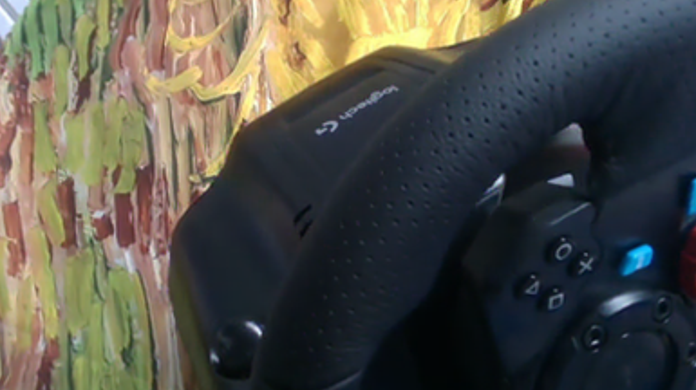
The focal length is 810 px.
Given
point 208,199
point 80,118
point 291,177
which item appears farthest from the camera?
point 80,118

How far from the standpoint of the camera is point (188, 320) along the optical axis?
0.382 m

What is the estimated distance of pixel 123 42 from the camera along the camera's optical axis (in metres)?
0.537

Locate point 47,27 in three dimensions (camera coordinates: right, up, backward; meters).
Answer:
(-0.201, 0.112, -0.543)

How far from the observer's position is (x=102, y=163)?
1.639 feet

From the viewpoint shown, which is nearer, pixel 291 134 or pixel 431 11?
pixel 291 134

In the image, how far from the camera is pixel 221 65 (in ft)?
1.725

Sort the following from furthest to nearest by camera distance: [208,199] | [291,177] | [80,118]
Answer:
[80,118] → [208,199] → [291,177]

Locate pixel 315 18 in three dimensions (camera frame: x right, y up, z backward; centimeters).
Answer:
(-2.2, 11.6, -54.0)

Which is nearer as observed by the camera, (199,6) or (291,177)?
(291,177)

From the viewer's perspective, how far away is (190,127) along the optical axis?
0.508 meters

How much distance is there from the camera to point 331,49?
0.529 m

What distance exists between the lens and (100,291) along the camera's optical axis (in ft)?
1.532

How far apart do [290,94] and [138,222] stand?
4.90 inches

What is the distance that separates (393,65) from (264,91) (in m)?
0.139

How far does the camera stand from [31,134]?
0.509 metres

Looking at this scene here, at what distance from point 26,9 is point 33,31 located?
0.019 m

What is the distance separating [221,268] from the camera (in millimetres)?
368

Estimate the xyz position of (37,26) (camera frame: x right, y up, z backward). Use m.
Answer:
(-0.209, 0.113, -0.544)

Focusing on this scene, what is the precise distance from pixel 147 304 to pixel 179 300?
72 mm

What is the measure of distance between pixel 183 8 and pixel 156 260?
180mm

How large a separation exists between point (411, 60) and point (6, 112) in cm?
27.3

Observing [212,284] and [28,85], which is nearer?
[212,284]
